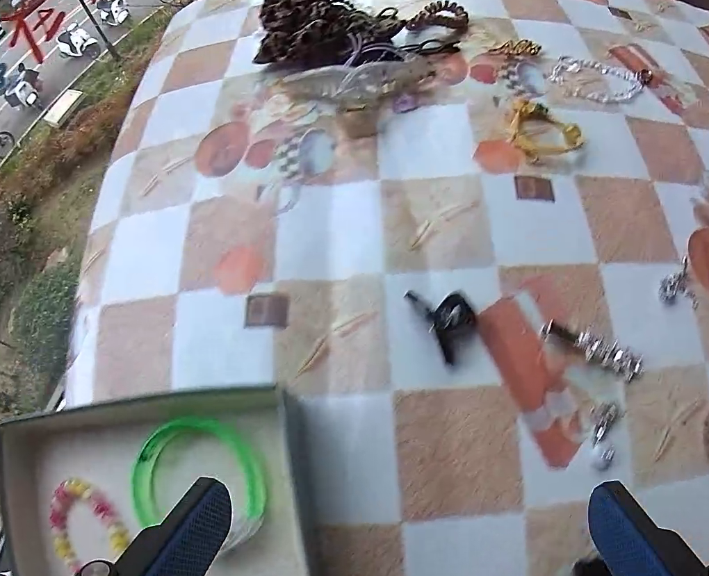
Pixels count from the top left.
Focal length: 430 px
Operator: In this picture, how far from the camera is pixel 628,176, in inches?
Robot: Roughly 9.8 in.
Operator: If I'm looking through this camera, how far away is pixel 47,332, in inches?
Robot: Roughly 44.6 in.
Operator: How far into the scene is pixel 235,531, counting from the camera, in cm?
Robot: Roughly 18.8 cm.
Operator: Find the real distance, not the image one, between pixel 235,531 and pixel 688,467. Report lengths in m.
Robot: Roughly 0.254 m.
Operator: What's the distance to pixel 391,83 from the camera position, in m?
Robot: Roughly 0.289 m.
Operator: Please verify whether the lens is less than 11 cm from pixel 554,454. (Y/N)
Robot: N.
